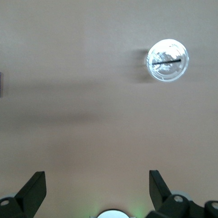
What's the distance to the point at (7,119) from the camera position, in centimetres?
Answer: ~60.8 cm
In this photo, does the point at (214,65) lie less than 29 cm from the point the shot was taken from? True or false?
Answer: false
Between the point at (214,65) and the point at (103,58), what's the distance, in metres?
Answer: ~0.349 m
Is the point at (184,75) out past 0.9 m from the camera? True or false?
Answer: false
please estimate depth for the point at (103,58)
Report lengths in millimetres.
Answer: ~549 mm
